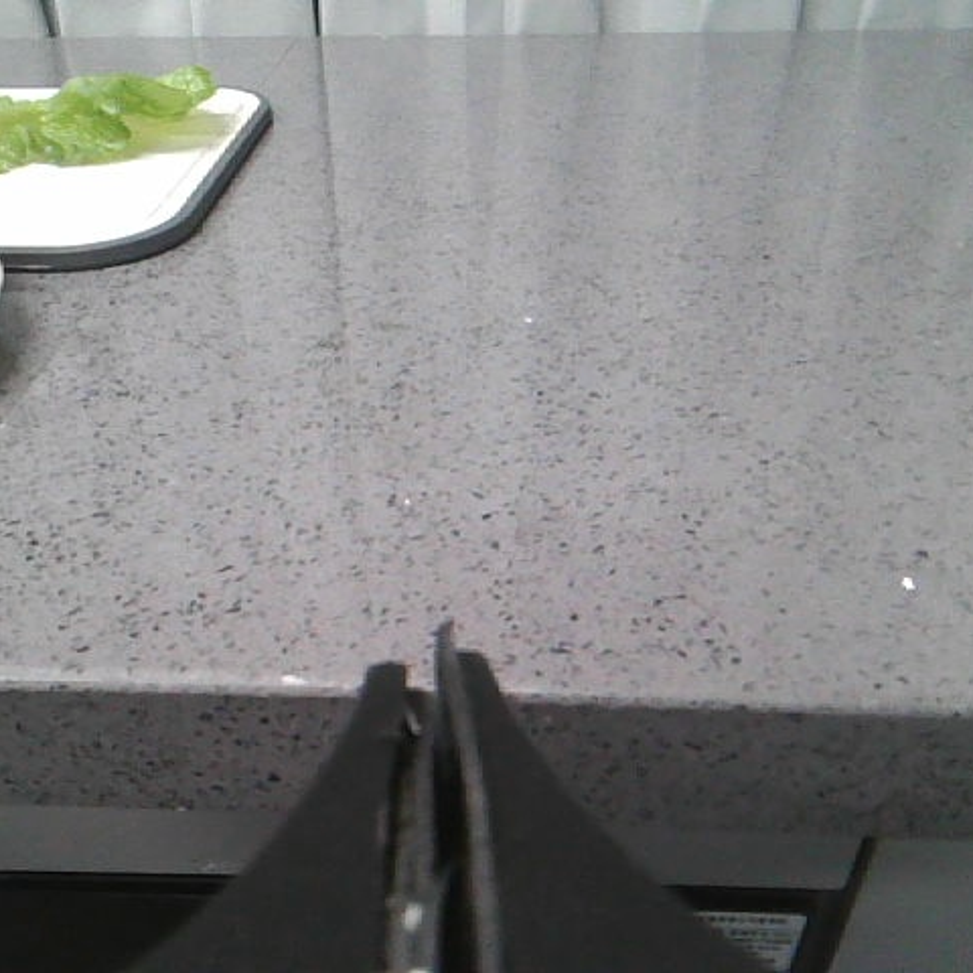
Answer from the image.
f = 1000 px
**If something struck the lettuce on its left as seen in the photo, would the lettuce move toward the middle or the edge of the frame?**
the middle

**Pulling the lettuce to centre it in the picture: is the trailing edge its right or left side?**
left

